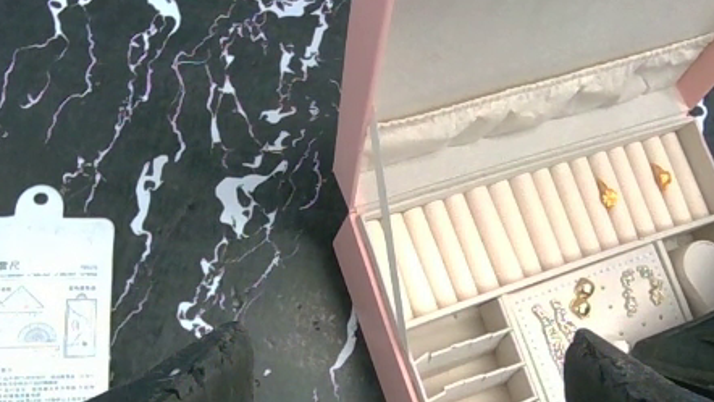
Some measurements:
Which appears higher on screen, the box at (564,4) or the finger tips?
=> the box at (564,4)
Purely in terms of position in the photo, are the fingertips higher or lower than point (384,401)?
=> higher
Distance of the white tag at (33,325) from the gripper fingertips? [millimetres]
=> 324 mm
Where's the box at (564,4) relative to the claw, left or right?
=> right
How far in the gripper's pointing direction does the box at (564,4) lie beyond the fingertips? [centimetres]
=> 19.9 cm
